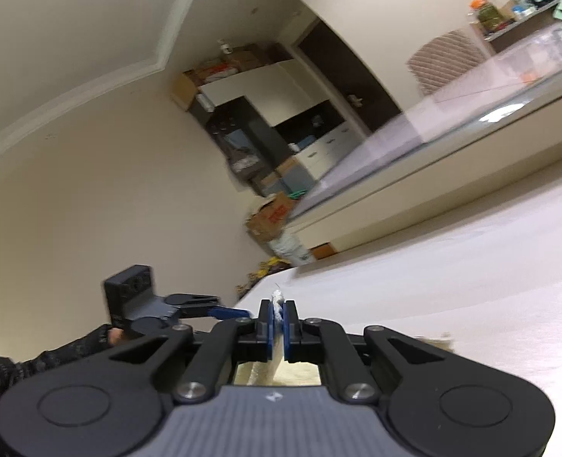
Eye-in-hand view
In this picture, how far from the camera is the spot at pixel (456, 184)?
approx. 0.9 feet
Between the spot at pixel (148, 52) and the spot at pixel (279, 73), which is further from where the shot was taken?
the spot at pixel (279, 73)
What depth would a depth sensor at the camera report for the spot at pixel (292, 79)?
approx. 10.0 feet
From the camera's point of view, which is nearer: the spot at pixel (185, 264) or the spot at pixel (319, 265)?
the spot at pixel (319, 265)
